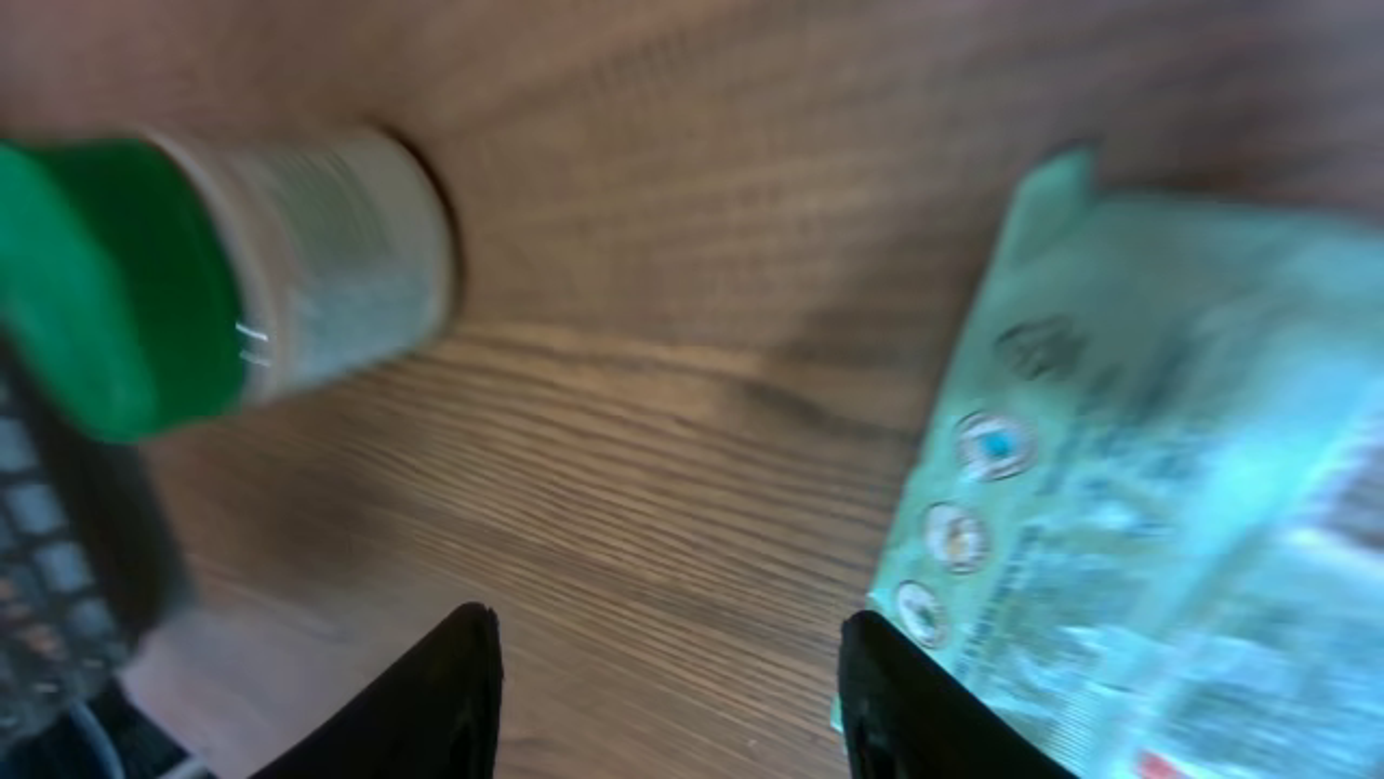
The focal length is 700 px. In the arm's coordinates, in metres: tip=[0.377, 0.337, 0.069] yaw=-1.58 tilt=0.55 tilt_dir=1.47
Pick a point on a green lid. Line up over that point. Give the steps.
Green lid: at (117, 282)
Spot straight below the gripper: (862, 443)
Error right in the image: about -0.121 m
Error up in the image: about 0.037 m
Image right, in the arm's axes = (cos(yaw), sin(yaw)) = (cos(-1.58), sin(-1.58)) = (-0.009, -1.000)
Image up, in the arm's axes = (-sin(yaw), cos(yaw)) = (1.000, -0.009)
Move = error right * image right + error up * image up = -0.121 * (-0.009, -1.000) + 0.037 * (1.000, -0.009) = (0.038, 0.121) m
New position = tip + move = (0.377, 0.337) + (0.038, 0.121) = (0.415, 0.458) m
Distance to move = sqrt(0.038^2 + 0.121^2) = 0.127 m
Lined up before the move (within 0.02 m)? 0.127 >= 0.02, so no
